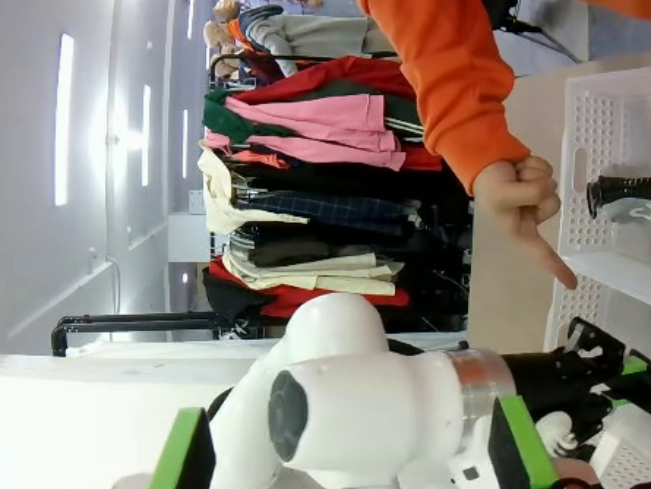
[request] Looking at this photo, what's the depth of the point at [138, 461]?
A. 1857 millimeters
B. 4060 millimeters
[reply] A. 1857 millimeters
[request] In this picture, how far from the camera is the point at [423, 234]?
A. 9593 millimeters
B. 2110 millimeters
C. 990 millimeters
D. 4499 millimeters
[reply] B. 2110 millimeters
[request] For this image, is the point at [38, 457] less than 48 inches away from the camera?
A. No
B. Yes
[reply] A. No
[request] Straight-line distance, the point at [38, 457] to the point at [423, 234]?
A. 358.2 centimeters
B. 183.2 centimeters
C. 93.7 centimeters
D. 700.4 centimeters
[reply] B. 183.2 centimeters
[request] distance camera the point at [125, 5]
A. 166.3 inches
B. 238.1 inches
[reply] A. 166.3 inches
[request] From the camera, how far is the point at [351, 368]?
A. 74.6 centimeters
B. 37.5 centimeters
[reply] B. 37.5 centimeters
